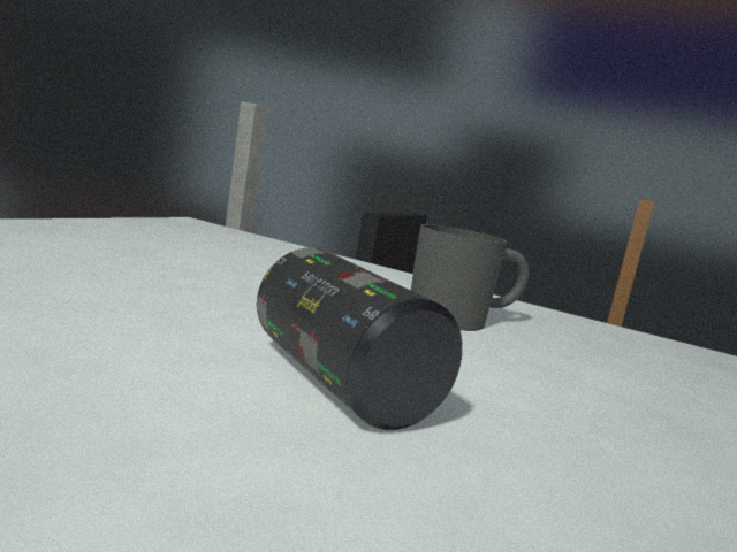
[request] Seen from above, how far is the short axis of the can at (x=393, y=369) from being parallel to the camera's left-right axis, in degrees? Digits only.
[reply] 34
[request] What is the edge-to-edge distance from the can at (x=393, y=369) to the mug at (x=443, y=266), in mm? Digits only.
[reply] 119
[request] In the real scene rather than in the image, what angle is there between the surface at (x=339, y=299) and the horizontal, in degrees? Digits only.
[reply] 47
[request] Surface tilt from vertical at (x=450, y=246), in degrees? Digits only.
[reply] 1
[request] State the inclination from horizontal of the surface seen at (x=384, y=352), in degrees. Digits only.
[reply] 90
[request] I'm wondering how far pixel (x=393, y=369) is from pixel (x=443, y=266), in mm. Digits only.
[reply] 224
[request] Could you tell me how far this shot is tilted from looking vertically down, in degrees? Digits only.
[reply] 79
